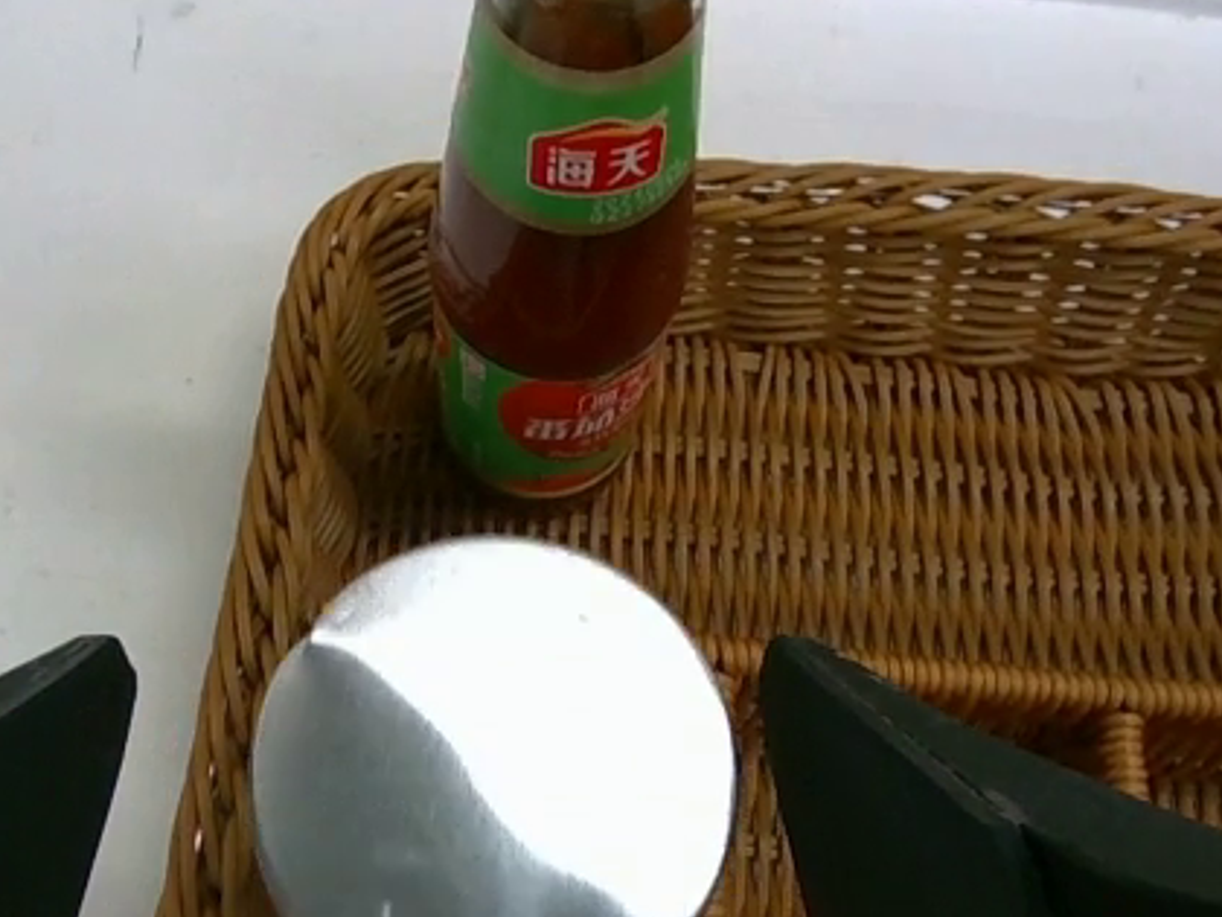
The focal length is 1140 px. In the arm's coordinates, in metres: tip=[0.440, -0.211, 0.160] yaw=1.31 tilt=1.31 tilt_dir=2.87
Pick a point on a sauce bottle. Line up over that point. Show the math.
Sauce bottle: at (565, 179)
Where the gripper would land: (440, 663)
Error right in the picture ~ 0.020 m
Error up in the picture ~ 0.080 m
Picture right, in the arm's axes = (cos(yaw), sin(yaw)) = (cos(1.31), sin(1.31)) = (0.258, 0.966)
Picture up, in the arm's axes = (-sin(yaw), cos(yaw)) = (-0.966, 0.258)
Move = error right * picture right + error up * picture up = 0.020 * (0.258, 0.966) + 0.080 * (-0.966, 0.258) = (-0.072, 0.040) m
New position = tip + move = (0.440, -0.211) + (-0.072, 0.040) = (0.368, -0.171) m
Distance to move = sqrt((-0.072)**2 + 0.040**2) = 0.082 m
Lined up before the move (within 0.02 m)? 0.082 >= 0.02, so no
